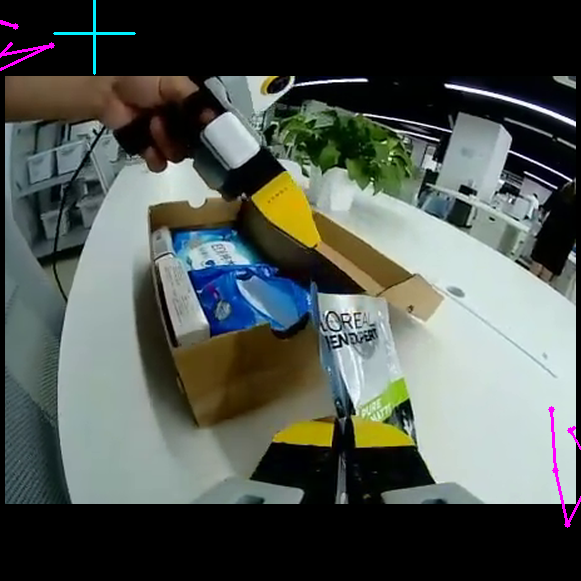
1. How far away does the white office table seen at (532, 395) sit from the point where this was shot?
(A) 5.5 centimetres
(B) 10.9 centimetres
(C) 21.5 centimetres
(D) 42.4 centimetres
(C)
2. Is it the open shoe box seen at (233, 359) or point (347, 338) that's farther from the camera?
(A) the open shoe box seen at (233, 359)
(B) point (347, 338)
(A)
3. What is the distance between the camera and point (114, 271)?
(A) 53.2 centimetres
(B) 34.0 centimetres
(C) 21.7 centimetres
(B)
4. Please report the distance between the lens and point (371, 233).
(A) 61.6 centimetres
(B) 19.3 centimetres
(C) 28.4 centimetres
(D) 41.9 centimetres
(A)
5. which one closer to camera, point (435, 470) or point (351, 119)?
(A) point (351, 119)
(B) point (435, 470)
(B)
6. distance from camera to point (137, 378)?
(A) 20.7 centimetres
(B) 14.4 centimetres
(A)
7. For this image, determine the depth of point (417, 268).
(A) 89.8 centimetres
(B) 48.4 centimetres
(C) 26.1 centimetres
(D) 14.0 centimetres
(B)
